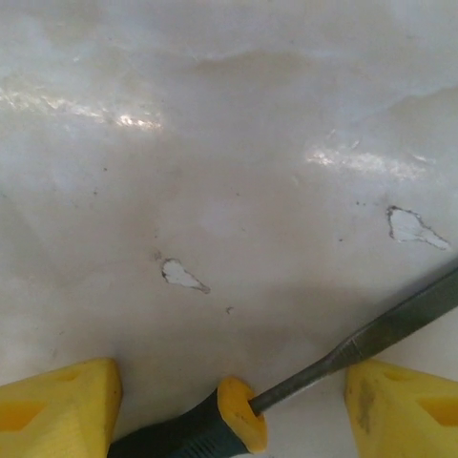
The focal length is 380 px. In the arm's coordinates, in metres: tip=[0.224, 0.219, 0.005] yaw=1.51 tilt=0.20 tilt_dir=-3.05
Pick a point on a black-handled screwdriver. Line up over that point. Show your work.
Black-handled screwdriver: at (210, 431)
Spot straight below the gripper: (231, 374)
Error right in the image ≈ -0.005 m
Error up in the image ≈ -0.014 m
Image right, in the arm's axes = (cos(yaw), sin(yaw)) = (cos(1.51), sin(1.51)) = (0.061, 0.998)
Image up, in the arm's axes = (-sin(yaw), cos(yaw)) = (-0.998, 0.061)
Move = error right × image right + error up × image up = -0.005 × (0.061, 0.998) + (-0.014) × (-0.998, 0.061) = (0.014, -0.006) m
Goal = tip + move = (0.224, 0.219) + (0.014, -0.006) = (0.238, 0.213) m
Distance to move = √(0.014² + (-0.006)²) = 0.015 m
Already lined up (within 0.02 m)? 0.015 < 0.02, so yes
